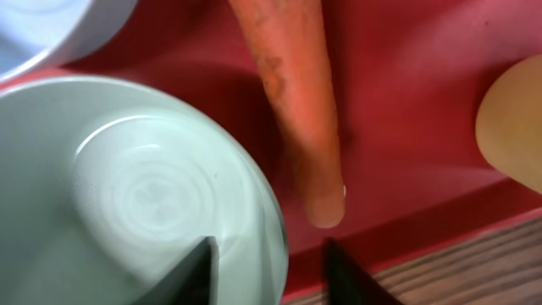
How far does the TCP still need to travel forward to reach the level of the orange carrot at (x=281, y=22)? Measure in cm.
Roughly 3 centimeters.

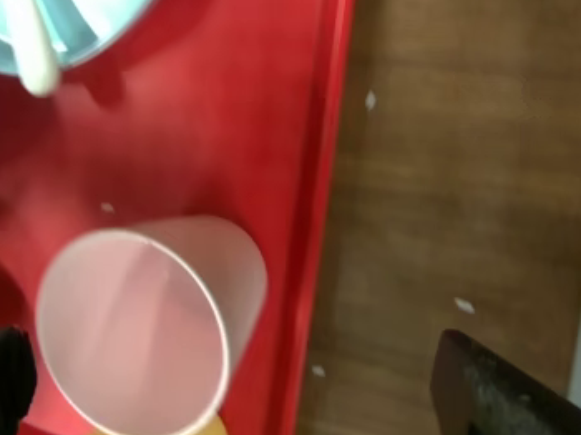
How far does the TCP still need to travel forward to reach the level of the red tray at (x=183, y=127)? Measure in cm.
Roughly 17 centimeters.

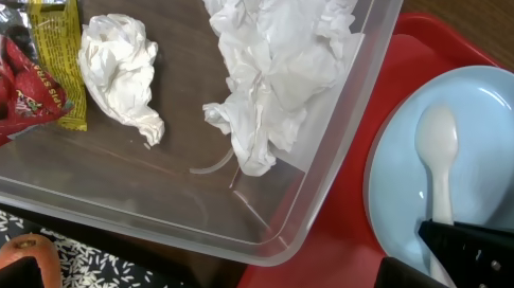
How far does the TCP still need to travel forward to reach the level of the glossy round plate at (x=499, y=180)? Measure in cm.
Roughly 21 centimeters.

